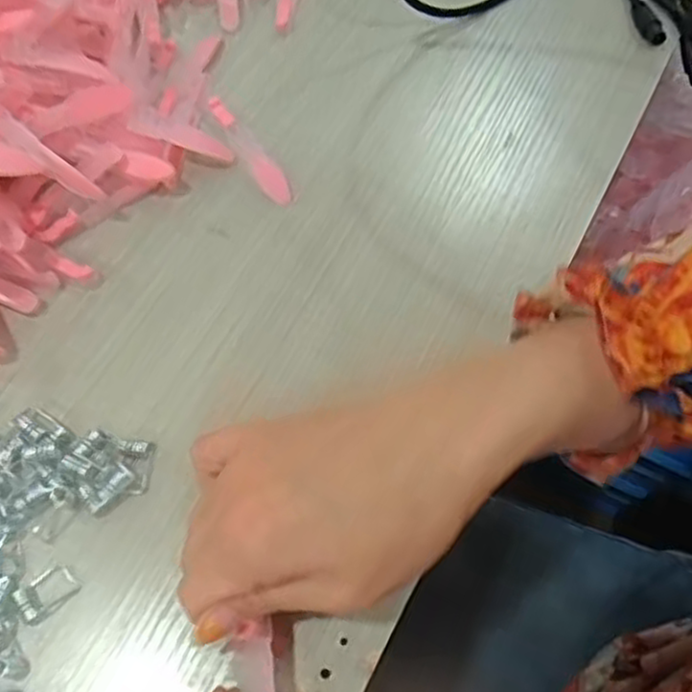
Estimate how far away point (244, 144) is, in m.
0.389
